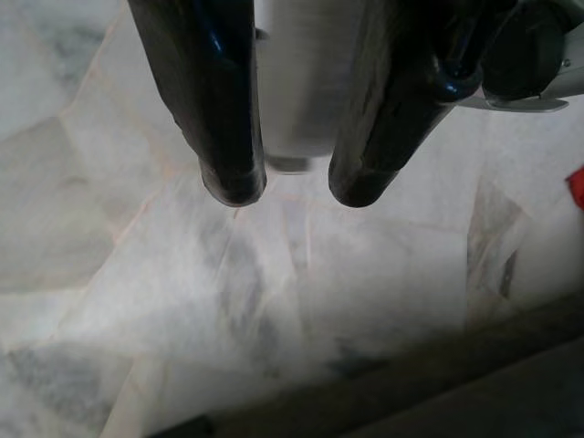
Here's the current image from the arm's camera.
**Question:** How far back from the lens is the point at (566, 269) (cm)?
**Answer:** 79.9 cm

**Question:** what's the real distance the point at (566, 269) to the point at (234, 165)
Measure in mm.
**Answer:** 961 mm

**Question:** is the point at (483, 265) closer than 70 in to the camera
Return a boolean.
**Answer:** true

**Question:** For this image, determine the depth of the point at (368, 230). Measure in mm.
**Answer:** 682 mm

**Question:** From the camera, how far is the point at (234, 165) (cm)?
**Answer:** 7.3 cm

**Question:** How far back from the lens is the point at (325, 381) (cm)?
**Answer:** 72.8 cm

